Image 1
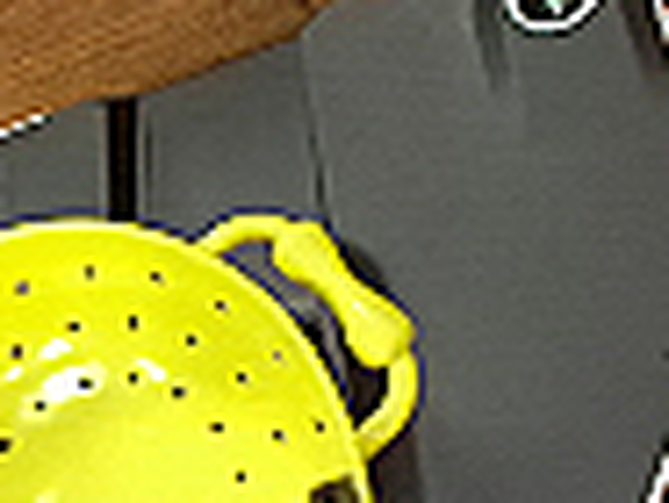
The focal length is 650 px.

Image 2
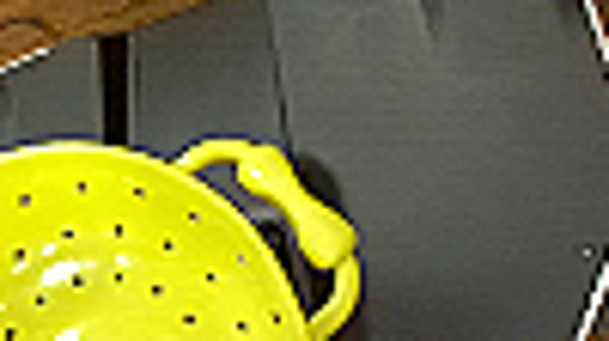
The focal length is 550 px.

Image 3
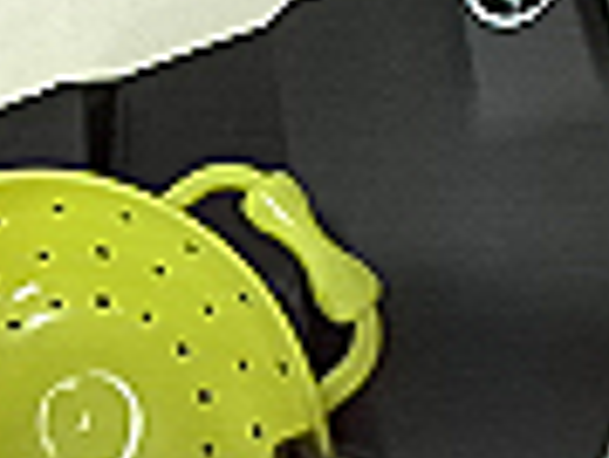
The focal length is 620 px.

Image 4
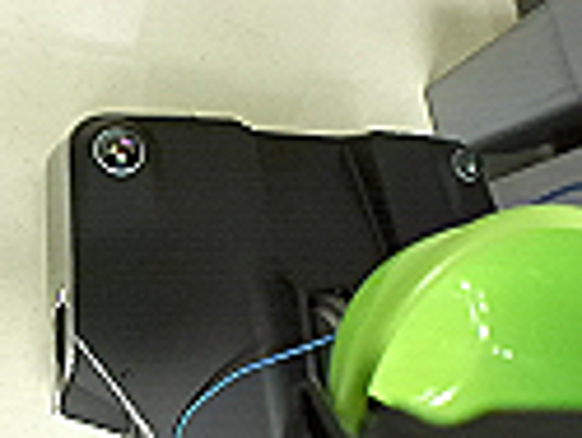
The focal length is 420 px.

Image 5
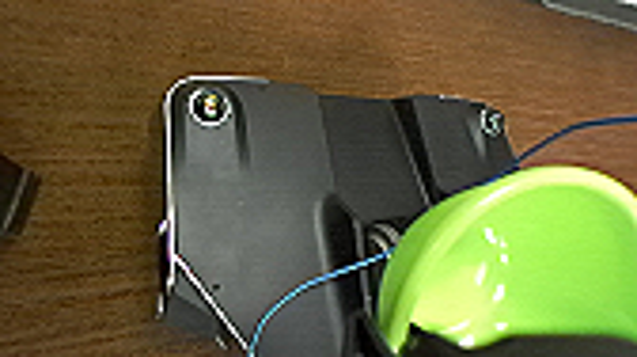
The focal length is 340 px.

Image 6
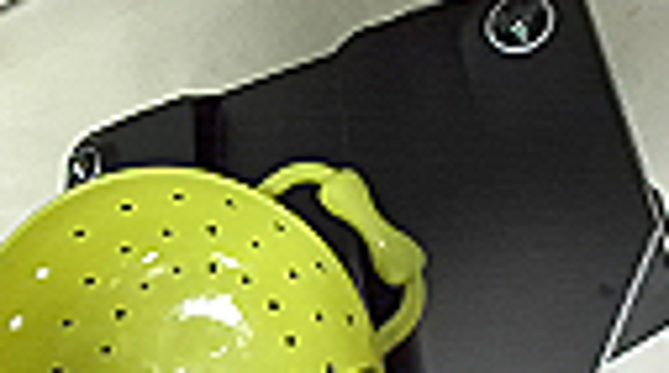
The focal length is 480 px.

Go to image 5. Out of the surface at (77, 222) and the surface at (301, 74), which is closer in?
The surface at (77, 222)
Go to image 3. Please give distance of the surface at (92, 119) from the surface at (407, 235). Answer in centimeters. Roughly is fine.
~32 cm
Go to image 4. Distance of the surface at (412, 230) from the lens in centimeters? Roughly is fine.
~62 cm
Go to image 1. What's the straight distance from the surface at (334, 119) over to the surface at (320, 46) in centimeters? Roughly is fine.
~6 cm
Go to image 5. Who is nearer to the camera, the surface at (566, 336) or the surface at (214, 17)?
The surface at (566, 336)
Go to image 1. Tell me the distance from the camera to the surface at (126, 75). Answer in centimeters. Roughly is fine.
~79 cm
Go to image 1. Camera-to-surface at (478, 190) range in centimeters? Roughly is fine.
~42 cm
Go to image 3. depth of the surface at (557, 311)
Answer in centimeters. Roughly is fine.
~38 cm
